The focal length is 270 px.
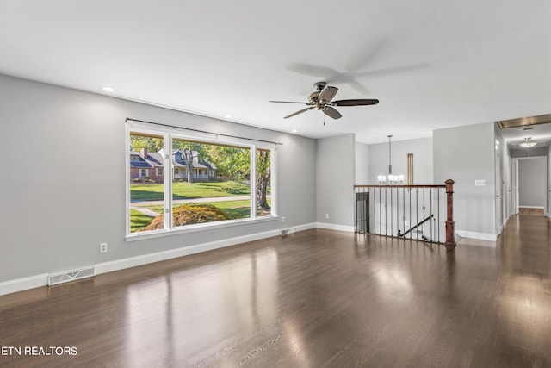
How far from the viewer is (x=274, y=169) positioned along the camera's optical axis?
6523mm

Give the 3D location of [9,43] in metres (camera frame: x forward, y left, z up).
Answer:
(2.46, 2.47, 1.30)

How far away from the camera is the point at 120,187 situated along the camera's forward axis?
4023mm

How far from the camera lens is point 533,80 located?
3.33 metres

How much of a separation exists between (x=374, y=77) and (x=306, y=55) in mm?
1060

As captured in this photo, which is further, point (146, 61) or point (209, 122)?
point (209, 122)

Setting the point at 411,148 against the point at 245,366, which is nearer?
the point at 245,366

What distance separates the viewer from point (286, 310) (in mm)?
2672

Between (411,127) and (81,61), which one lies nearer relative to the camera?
(81,61)

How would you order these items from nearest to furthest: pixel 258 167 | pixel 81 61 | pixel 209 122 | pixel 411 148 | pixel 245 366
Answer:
1. pixel 245 366
2. pixel 81 61
3. pixel 209 122
4. pixel 258 167
5. pixel 411 148

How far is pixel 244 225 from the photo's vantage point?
579 cm

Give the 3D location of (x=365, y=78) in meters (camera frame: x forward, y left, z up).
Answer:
(3.31, -1.12, 1.31)

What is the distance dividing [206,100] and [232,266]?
2.61 metres

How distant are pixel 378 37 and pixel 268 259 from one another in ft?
11.4

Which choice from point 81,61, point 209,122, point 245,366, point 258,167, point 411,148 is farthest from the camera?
point 411,148

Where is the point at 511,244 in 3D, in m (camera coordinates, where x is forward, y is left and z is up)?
(5.34, -4.75, -1.21)

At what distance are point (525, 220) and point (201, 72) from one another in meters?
10.9

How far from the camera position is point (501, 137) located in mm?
6914

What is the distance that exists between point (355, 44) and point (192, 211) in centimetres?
388

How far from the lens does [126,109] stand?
409cm

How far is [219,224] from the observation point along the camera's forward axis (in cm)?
530

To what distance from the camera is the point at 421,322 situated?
7.88ft

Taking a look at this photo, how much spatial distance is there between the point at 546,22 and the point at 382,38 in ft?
4.11
